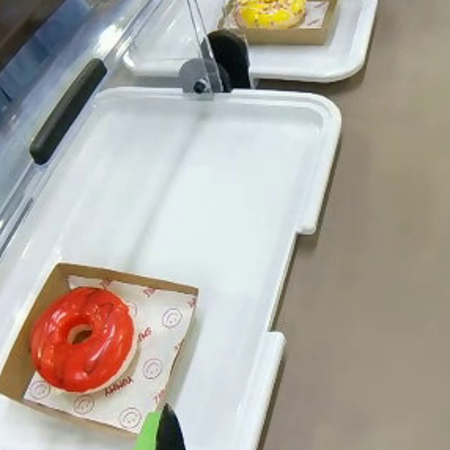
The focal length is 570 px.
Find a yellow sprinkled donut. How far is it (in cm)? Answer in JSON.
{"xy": [274, 5], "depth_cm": 69.6}
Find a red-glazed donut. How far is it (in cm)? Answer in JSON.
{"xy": [77, 361], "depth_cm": 41.7}
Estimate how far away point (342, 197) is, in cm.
53.7
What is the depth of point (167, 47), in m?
0.695
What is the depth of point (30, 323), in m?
0.448
